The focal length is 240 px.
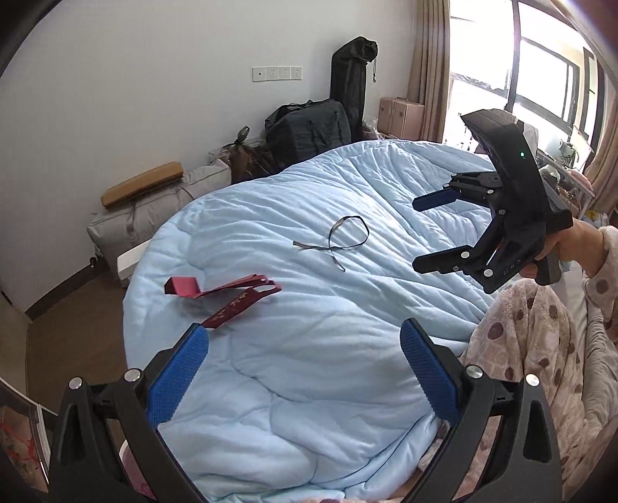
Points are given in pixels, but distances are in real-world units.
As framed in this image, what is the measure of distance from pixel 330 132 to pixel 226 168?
656 millimetres

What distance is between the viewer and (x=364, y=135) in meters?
1.49

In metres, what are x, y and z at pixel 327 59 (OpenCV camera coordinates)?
(0.141, -1.291, 1.126)

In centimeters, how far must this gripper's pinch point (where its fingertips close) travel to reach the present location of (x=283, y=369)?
17.2

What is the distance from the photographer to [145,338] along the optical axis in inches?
11.93

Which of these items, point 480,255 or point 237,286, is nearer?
point 480,255

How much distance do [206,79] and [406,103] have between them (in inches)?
58.51

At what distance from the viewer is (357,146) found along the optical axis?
77.5 cm

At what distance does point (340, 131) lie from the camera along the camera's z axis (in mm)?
1286

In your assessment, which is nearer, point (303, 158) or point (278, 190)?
point (278, 190)

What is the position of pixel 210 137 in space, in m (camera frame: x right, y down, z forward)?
(-0.498, -0.634, 1.053)

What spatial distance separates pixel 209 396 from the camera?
0.25 metres

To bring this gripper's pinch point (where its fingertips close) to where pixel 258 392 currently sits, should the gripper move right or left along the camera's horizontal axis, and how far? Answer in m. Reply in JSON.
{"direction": "left", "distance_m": 0.058}

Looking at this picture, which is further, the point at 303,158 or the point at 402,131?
the point at 402,131

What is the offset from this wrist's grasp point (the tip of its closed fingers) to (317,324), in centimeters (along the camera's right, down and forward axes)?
(1.5, 4.4, 15.0)

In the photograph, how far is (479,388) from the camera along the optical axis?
56 millimetres

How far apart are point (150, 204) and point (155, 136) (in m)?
0.39

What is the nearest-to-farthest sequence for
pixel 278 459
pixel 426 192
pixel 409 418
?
pixel 278 459
pixel 409 418
pixel 426 192

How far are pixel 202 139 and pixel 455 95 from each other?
3203mm

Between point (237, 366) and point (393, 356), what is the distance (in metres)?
0.20

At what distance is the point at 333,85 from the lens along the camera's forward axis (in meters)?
1.26

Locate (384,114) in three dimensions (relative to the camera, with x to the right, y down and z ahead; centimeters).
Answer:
(66.3, -122.0, 165.8)

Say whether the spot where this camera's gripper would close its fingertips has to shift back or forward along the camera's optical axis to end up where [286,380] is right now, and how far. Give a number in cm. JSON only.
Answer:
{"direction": "forward", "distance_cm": 13.2}

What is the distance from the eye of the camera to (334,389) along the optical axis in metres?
0.25

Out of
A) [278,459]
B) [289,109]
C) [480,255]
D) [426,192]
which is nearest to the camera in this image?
[480,255]

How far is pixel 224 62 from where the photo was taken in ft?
2.72

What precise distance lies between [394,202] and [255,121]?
3.278 ft
